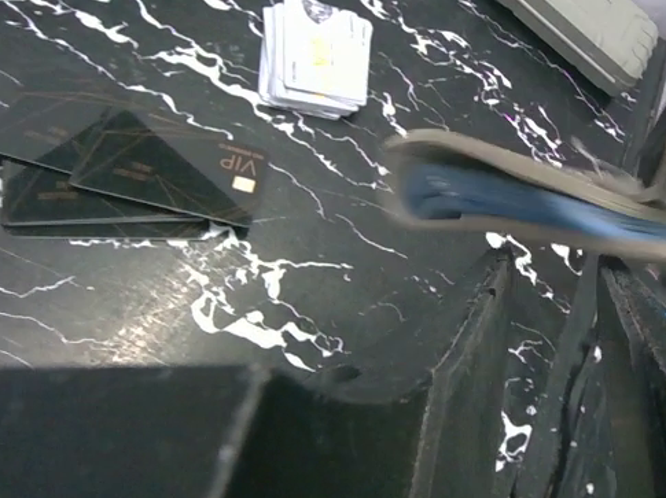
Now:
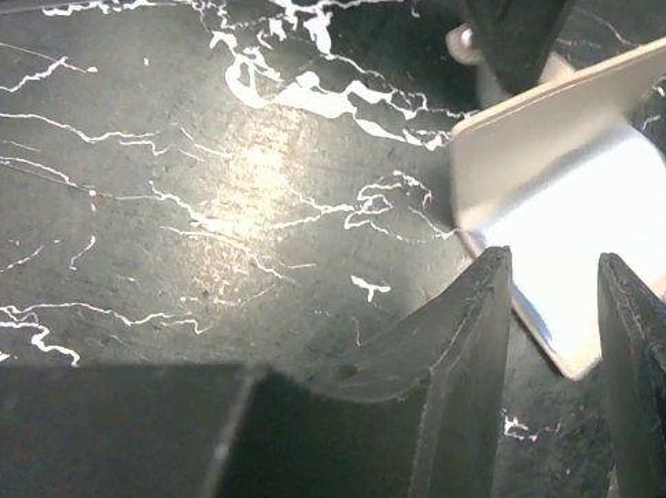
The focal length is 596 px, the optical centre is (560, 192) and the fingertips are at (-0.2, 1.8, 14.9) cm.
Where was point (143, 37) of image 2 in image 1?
[137, 269]
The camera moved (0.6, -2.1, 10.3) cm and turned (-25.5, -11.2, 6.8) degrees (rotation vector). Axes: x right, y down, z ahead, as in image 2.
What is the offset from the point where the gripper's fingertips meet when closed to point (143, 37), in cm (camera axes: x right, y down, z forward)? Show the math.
In image 1: (137, 269)
Lens distortion: small
With the camera's turn undone = (137, 269) rotated by (25.5, 11.2, -6.8) degrees = (281, 43)
Disparity in x = 281 - 143 = 138 px
Pixels from centre = 281 - 560 = -279 px
Depth = (focal length * move right - pixels from centre * move ahead) / disparity = (596 * 0.6 - (-279) * 10.3) / 138 = (357.6 - (-2873.7)) / 138 = 3231.3 / 138 = 23.4 cm
Right of the camera: about -16.6 cm
Down from the camera: about -6.2 cm
From the fingertips = (right, down, depth) - fingertips = (-16.6, -6.2, 23.4) - (-0.2, 1.8, 14.9) = (-16.4, -8.0, 8.5) cm
Between the fingers? no
